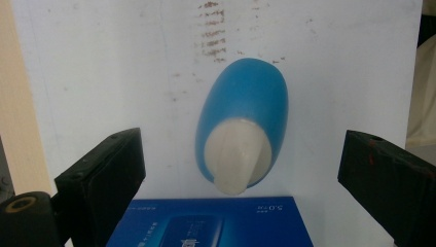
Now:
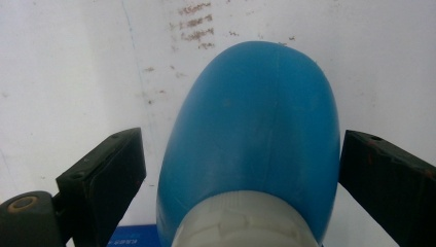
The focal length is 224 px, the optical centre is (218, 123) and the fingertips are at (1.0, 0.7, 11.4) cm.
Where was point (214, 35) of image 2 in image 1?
[226, 53]
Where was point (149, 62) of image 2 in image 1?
[177, 70]
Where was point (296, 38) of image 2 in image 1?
[286, 58]
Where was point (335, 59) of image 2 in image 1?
[314, 75]
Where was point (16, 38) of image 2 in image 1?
[81, 48]
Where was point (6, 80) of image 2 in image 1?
[69, 78]
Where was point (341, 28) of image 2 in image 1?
[319, 52]
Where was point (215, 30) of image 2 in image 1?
[227, 49]
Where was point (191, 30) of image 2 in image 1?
[210, 48]
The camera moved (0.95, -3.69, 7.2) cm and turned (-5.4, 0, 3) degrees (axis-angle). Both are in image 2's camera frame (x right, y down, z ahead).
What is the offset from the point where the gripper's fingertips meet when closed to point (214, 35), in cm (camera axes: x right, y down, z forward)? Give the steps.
Same point in image 1: (226, 53)
Lens distortion: small
With the camera's turn undone = (226, 53) rotated by (5.4, 0, -3) degrees = (222, 29)
Disparity in x = 222 − 214 = 8 px, too small to triangulate
Depth by eye ≈ 22.8 cm
Right of the camera = (x − centre x) × depth / focal length = (214 − 218) × 22.8 / 224 = -0.4 cm
Down from the camera = (y − centre y) × depth / focal length = (35 − 123) × 22.8 / 224 = -9.0 cm
From the fingertips = (right, down, depth) − fingertips = (-0.4, -9.0, 22.8) − (1.0, 0.7, 11.4) = (-1.4, -9.7, 11.4) cm
Between the fingers? no
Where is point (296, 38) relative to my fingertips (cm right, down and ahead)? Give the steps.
Same point in image 1: (286, 58)
Lens distortion: small
With the camera's turn undone = (286, 58) rotated by (5.4, 0, -3) degrees = (284, 31)
Disparity in x = 284 − 296 = -12 px
Pixels from centre = 284 − 218 = 66 px
Depth = (focal length × move right − pixels from centre × move ahead) / disparity = (224 × 0.95 − 66 × 7.2) / (-12) = (212.8 − 475.2) / (-12) = -262.4 / (-12) = 21.9 cm
Right of the camera ≈ 7.7 cm
Down from the camera ≈ -8.4 cm
From the fingertips = (right, down, depth) − fingertips = (7.7, -8.4, 21.9) − (1.0, 0.7, 11.4) = (6.7, -9.1, 10.5) cm
Between the fingers? no
